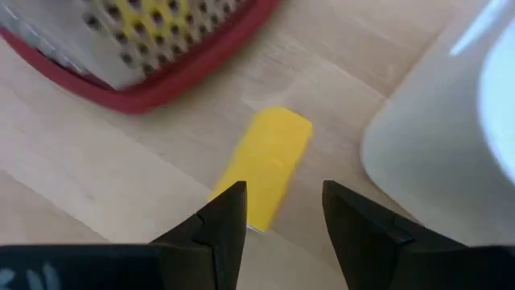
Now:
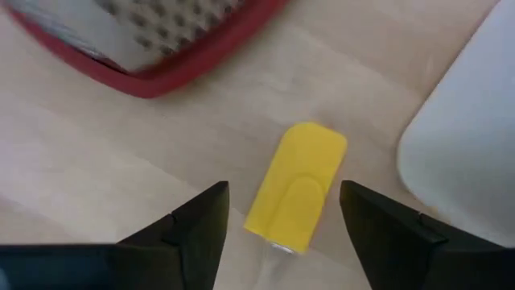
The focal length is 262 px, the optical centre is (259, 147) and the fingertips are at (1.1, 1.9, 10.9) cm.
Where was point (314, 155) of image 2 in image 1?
[281, 137]
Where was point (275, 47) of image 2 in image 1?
[266, 47]
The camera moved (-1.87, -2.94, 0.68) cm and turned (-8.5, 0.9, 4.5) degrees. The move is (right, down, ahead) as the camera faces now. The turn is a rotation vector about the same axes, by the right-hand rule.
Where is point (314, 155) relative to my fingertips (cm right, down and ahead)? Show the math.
Match in image 1: (281, 137)
Lens distortion: small
Without the rotation = (281, 137) rotated by (8.5, -0.9, -4.5) degrees = (275, 96)
Shift in y = 96 - 155 = -59 px
Pixels from centre = 96 - 147 = -51 px
Depth = (focal length * move down - pixels from centre * move ahead) / shift = (262 * (-2.94) - (-51) * 0.68) / (-59) = (-770.28 - (-34.68)) / (-59) = -735.6 / (-59) = 12.5 cm
Right of the camera = (x - centre x) * depth / focal length = (314 - 259) * 12.5 / 262 = 2.6 cm
Down from the camera = (y - centre y) * depth / focal length = (155 - 147) * 12.5 / 262 = 0.4 cm
Offset = (right, down, depth) - fingertips = (2.6, 0.4, 12.5) - (1.1, 1.9, 10.9) = (1.5, -1.5, 1.6) cm
Between the fingers? no
